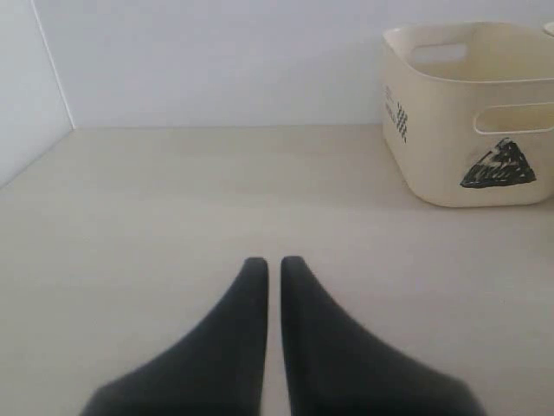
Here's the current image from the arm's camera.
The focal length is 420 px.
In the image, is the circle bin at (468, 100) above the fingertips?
Yes
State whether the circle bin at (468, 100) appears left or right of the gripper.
Right
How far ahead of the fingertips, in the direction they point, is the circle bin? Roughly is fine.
276 mm
